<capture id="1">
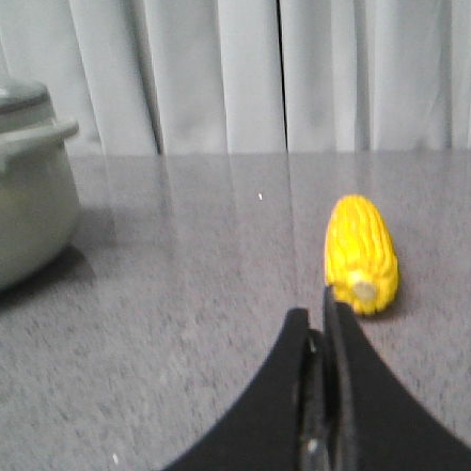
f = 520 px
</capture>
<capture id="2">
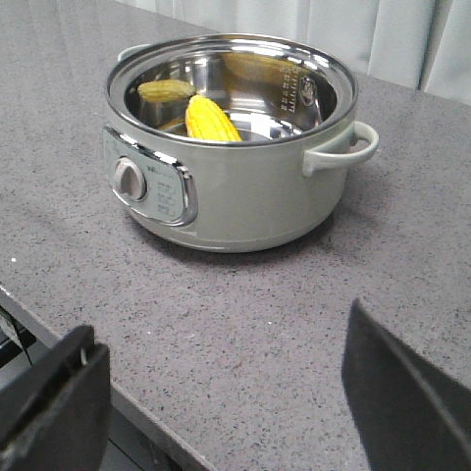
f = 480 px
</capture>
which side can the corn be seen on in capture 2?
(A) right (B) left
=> B
